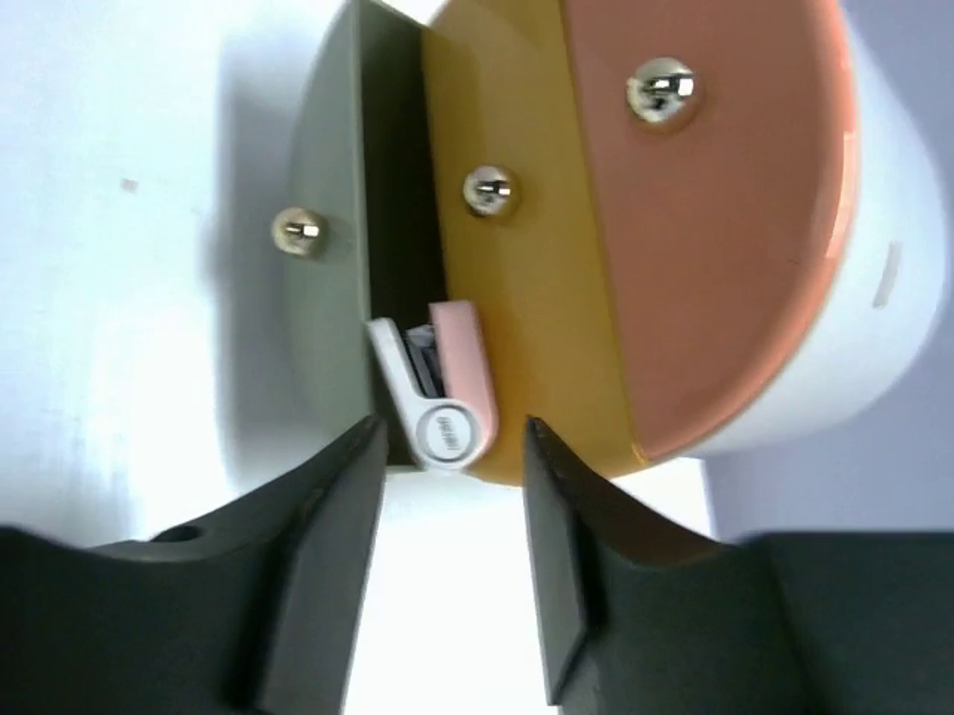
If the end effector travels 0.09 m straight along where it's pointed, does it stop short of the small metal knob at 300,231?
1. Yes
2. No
1.
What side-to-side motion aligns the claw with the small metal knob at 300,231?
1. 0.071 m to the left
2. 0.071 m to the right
1.
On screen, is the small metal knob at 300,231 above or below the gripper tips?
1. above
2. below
1.
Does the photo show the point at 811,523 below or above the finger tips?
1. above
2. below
2.
